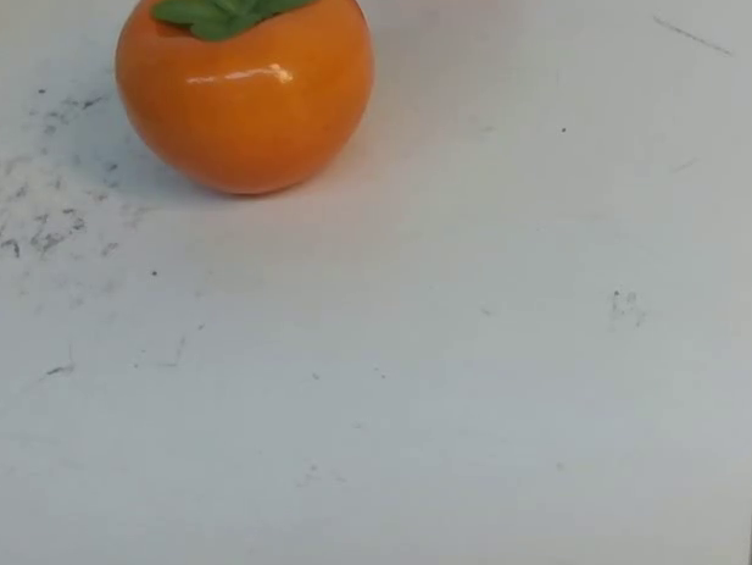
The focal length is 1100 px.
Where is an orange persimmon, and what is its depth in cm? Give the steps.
Position in the image: (244, 44)
Opposite edges: (140, 0), (351, 134)
Size in the image = sqrt((351 - 140)^2 + (134 - 0)^2) = 250 px
True size ≈ 8.0 cm
Distance from the camera = focal length * true size / size in the image = 1100 * 8.0 / 250 = 35.2 cm
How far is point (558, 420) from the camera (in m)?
0.290
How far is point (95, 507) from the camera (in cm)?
28.0
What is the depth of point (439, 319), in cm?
32.2
